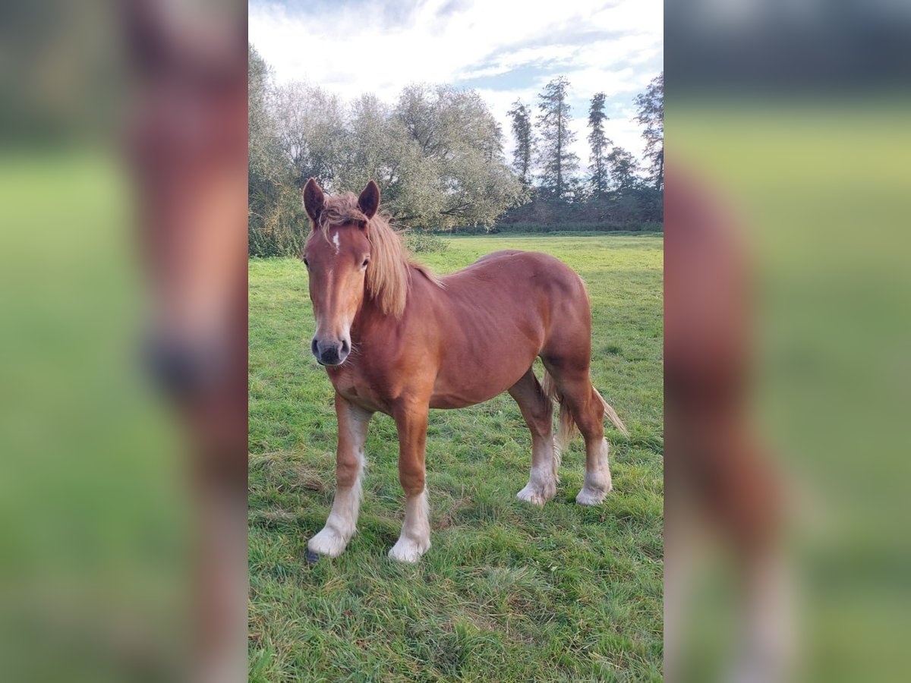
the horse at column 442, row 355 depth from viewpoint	288.5 cm.
